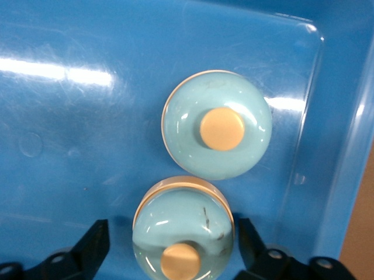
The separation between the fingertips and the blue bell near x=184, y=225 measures 5.1 centimetres.
